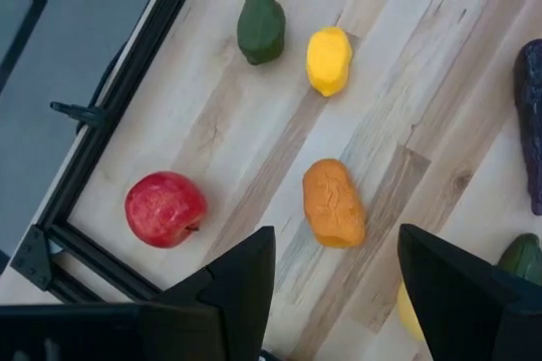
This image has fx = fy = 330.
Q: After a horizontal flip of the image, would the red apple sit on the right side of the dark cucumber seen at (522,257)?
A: yes
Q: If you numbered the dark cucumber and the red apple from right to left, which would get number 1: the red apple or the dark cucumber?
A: the dark cucumber
